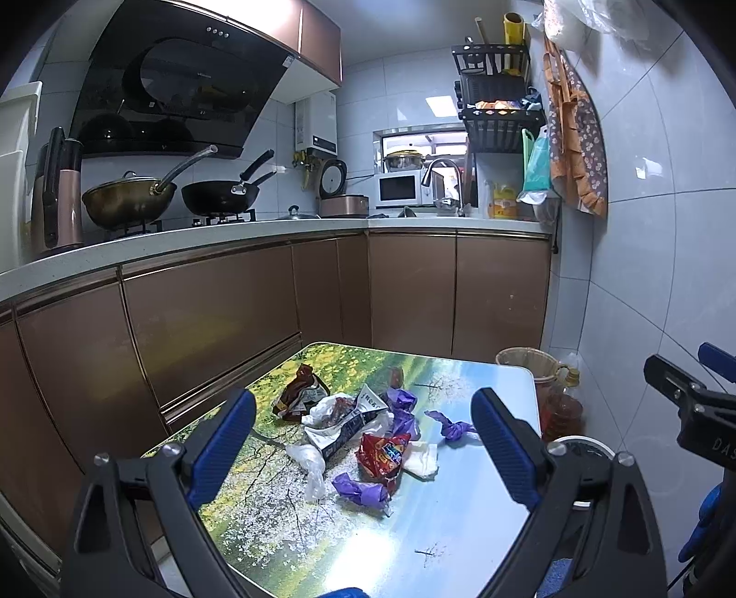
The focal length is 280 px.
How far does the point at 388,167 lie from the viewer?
180.4 centimetres

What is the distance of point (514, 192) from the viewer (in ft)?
4.668

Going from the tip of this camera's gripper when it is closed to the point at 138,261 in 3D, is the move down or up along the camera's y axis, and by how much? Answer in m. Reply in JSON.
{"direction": "up", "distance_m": 0.130}

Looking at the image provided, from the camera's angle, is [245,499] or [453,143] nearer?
[245,499]

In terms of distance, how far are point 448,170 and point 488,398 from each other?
1.910 m

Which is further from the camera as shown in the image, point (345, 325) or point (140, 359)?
point (345, 325)

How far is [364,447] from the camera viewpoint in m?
0.322

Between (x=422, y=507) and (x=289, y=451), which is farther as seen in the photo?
(x=289, y=451)

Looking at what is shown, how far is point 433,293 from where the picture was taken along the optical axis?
1340 mm

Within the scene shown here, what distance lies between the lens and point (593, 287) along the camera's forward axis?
81.1 centimetres

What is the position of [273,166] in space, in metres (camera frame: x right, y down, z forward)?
(-0.537, -0.852, 1.468)

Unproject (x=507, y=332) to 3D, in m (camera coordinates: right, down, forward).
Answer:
(0.686, 0.112, 1.231)

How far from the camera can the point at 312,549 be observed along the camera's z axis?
0.721 ft

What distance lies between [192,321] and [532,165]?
1.241m

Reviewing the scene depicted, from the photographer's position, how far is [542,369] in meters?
0.976

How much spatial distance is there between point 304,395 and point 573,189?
1060 millimetres

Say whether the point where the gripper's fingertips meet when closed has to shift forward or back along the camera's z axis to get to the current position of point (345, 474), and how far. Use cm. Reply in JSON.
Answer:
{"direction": "forward", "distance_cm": 17.3}

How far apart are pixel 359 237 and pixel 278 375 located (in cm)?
88.2

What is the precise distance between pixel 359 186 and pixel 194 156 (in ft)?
5.007

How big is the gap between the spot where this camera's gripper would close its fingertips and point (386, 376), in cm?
48.2

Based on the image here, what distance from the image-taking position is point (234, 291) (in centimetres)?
68.8

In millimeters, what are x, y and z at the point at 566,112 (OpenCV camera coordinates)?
(734, -714, 630)

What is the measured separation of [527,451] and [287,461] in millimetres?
382

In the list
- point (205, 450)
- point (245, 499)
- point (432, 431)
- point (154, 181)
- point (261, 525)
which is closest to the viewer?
point (205, 450)

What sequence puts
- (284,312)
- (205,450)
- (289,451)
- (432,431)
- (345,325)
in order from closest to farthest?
(205,450), (289,451), (432,431), (284,312), (345,325)

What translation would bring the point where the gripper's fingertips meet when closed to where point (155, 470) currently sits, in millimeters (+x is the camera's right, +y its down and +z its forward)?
(-59, 11, -76)

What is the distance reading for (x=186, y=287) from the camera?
0.552 m
